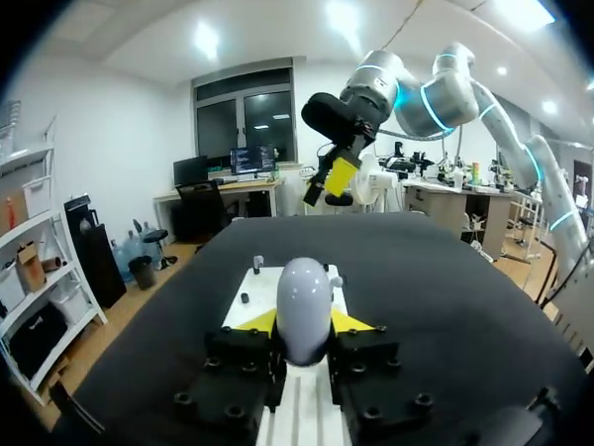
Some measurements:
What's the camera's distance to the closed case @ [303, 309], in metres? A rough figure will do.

Approximately 0.08 m

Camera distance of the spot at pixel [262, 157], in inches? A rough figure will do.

Approximately 95 in

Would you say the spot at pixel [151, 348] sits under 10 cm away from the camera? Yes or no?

No

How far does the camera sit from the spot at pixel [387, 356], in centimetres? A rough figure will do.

Approximately 6 cm

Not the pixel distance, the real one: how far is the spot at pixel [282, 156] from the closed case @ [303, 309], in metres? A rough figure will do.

Approximately 2.99 m

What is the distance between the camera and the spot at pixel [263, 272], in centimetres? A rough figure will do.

Approximately 36 cm

